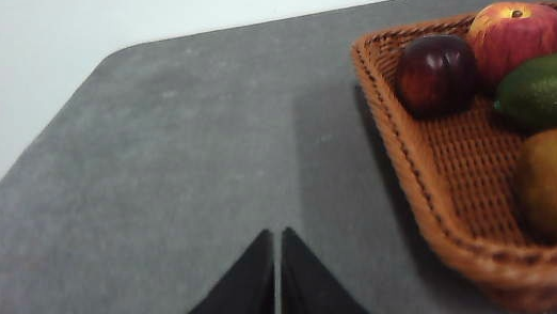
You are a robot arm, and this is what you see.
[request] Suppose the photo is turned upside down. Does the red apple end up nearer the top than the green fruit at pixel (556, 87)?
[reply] no
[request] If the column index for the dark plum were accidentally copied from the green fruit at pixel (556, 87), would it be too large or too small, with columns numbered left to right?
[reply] too large
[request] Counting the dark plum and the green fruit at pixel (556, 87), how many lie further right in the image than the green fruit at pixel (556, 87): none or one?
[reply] none
